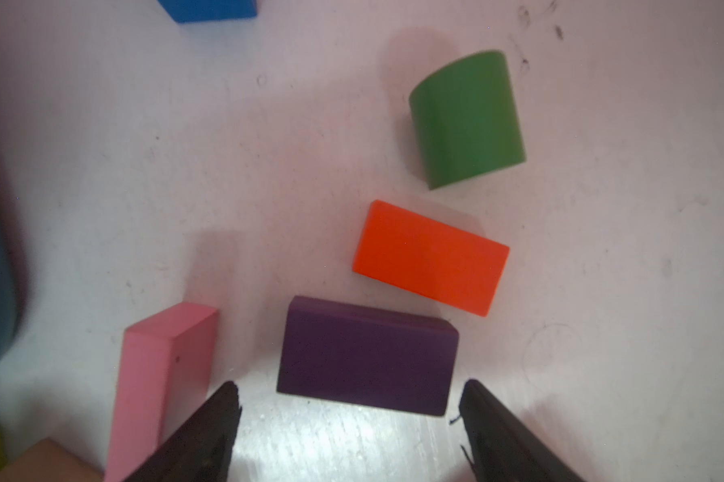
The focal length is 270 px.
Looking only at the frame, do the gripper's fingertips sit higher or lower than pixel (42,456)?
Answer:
Higher.
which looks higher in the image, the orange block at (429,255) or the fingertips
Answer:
The orange block at (429,255).
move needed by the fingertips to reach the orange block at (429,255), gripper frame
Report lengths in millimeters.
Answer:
27 mm to the right, 41 mm up and 21 mm forward.
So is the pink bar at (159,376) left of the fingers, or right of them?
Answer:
Left.
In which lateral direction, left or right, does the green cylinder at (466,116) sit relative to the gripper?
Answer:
Right.
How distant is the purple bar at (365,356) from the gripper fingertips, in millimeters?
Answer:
About 13 mm.
